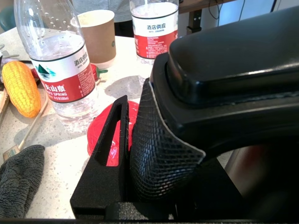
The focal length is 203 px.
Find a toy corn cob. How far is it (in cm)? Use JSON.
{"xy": [21, 88], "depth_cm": 31.9}
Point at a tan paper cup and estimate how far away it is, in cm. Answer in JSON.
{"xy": [99, 37], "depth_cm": 36.5}
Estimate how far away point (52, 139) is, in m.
0.285
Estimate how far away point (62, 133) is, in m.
0.292
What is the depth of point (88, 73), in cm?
24.1
